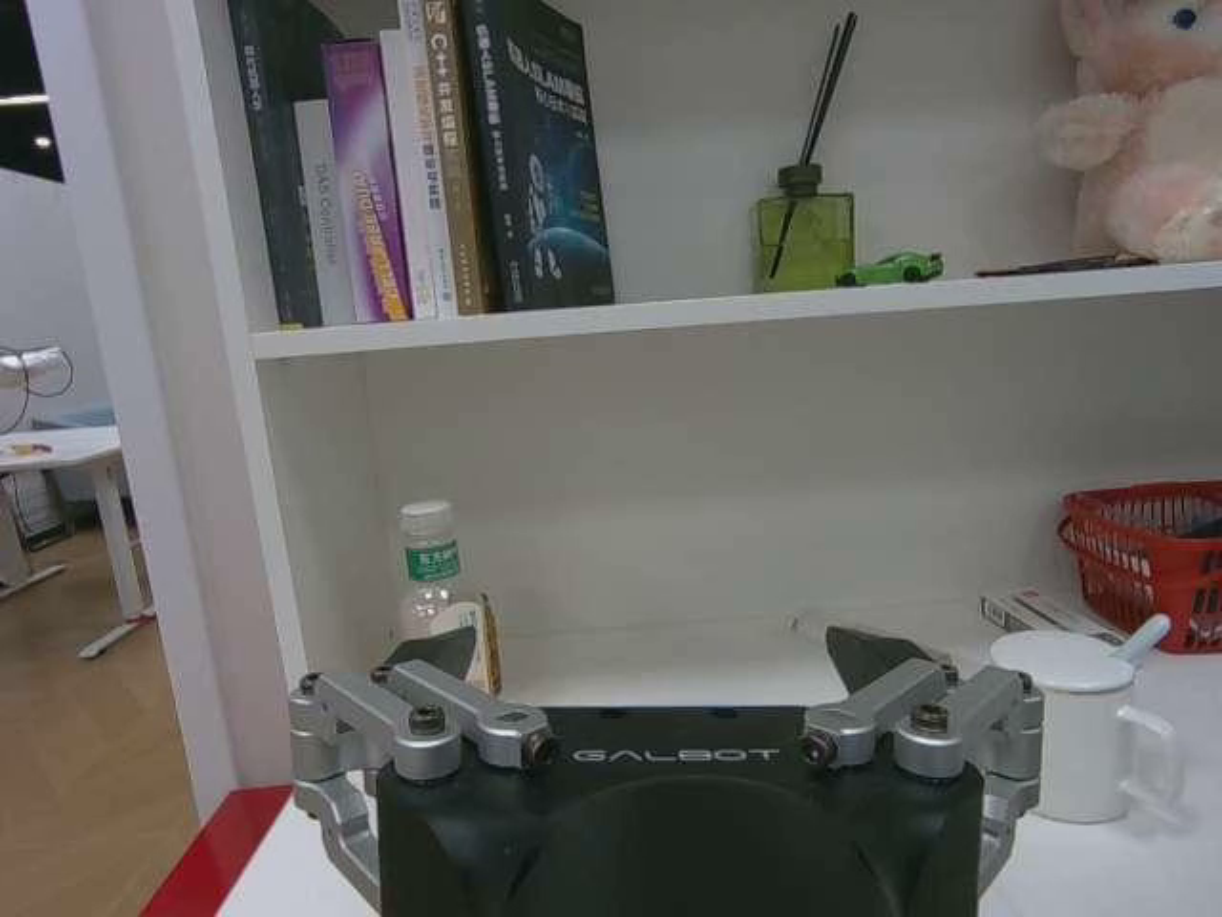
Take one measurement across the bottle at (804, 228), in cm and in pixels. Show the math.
Real size ≈ 9.0 cm
Edge pixels: (757, 228), (854, 228)
Size in pixels = 854 − 757 = 97 px
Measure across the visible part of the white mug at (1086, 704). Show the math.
Real size ≈ 11.5 cm
Edge pixels: (1066, 632), (1119, 816)
Size in pixels = √((1119 − 1066)² + (816 − 632)²) = 191 px
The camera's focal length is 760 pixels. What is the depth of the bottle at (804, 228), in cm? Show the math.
Depth = focal length × real size ÷ size in pixels = 760 × 9.0 ÷ 97 = 70.5 cm
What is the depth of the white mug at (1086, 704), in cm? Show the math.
Depth = focal length × real size ÷ size in pixels = 760 × 11.5 ÷ 191 = 45.8 cm
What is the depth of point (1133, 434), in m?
0.791
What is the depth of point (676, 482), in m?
0.790
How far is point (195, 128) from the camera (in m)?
0.445
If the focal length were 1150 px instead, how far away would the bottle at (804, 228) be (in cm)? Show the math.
Depth = focal length × real size ÷ size in pixels = 1150 × 9.0 ÷ 97 = 106.7 cm
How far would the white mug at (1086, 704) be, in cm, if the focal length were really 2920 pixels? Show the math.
Depth = focal length × real size ÷ size in pixels = 2920 × 11.5 ÷ 191 = 175.8 cm
